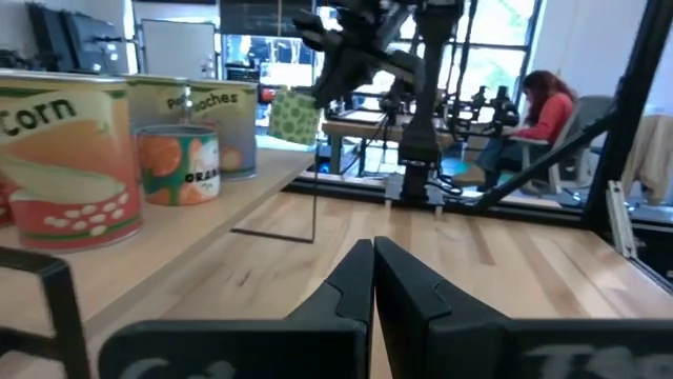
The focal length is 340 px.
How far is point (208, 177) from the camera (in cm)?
28.9
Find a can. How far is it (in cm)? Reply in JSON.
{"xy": [66, 148], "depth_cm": 18.1}
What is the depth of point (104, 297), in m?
0.164
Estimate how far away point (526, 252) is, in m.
0.579
